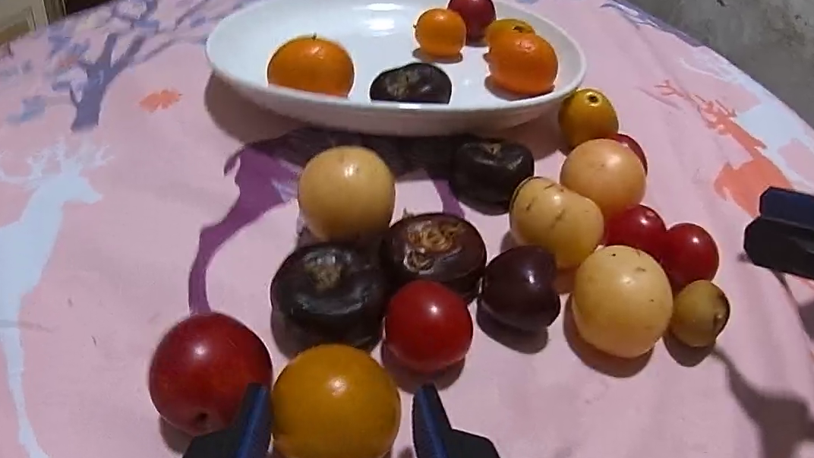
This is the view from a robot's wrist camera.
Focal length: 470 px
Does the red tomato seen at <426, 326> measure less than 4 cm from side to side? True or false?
true
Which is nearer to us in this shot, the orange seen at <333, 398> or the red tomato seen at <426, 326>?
The nearer one is the orange.
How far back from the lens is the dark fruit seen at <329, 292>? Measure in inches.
6.1 in or so.
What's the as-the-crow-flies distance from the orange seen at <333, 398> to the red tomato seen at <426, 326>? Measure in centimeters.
My estimate is 4.2 cm.
